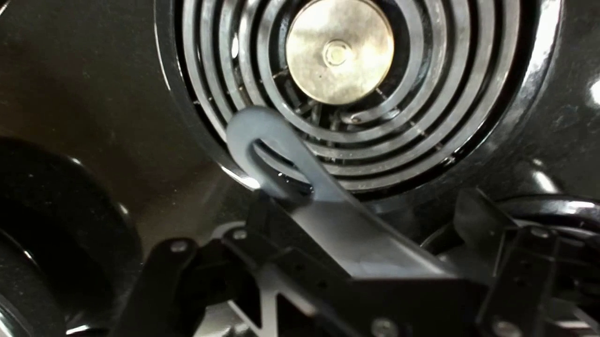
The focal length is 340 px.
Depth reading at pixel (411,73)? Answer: About 0.199m.
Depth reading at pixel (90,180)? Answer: About 0.287m.
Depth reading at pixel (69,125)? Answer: About 0.265m.
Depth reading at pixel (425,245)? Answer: About 0.259m.
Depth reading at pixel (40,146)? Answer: About 0.278m.
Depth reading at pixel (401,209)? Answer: About 0.255m.
